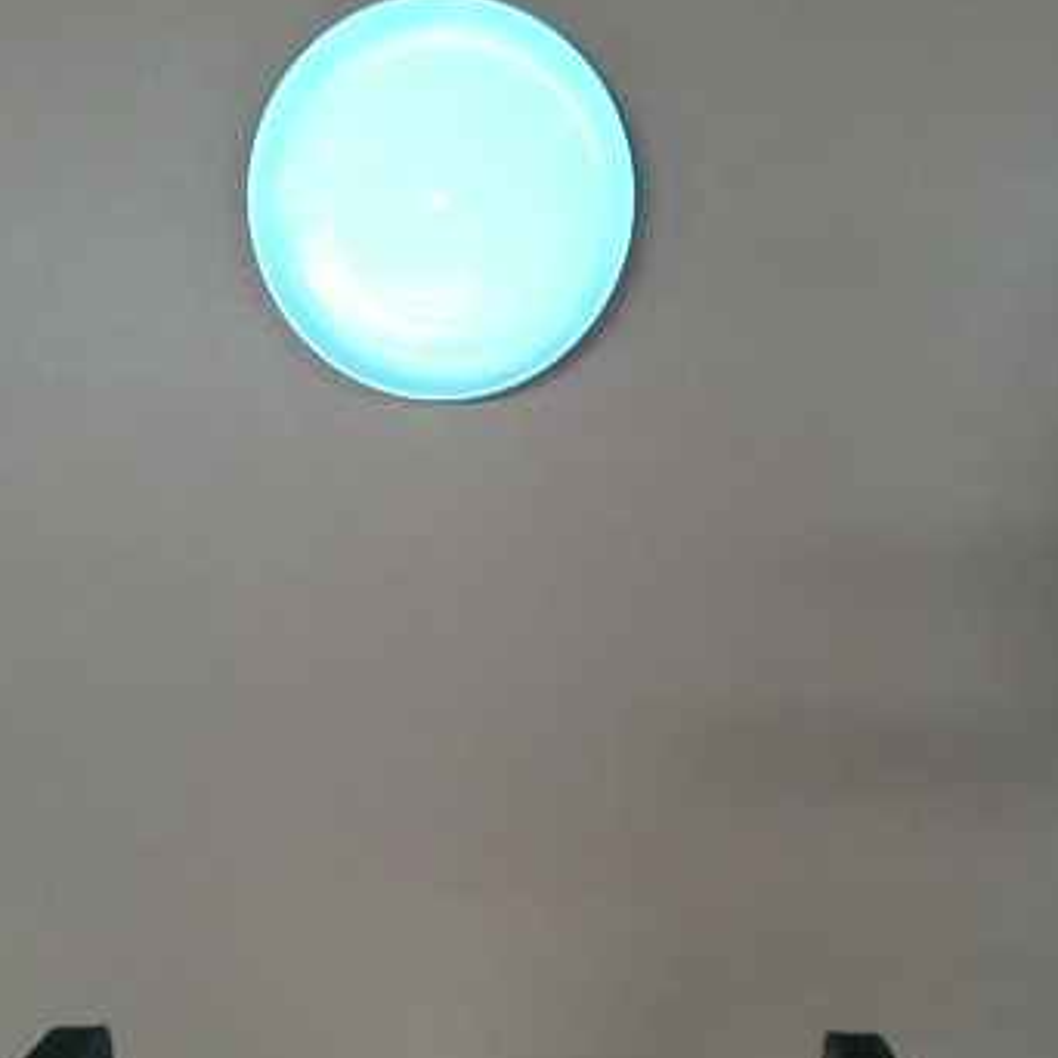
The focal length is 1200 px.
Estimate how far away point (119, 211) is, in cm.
59.5
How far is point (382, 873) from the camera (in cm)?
65.6
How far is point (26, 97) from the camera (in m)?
0.586
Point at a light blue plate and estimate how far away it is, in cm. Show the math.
Location: (440, 156)
Endpoints: (249, 197), (632, 197)
Size in the image = 632 - 249 = 383 px
Physical size: about 18.4 cm
Distance from the camera = focal length * physical size / size in the image = 1200 * 18.4 / 383 = 57.7 cm
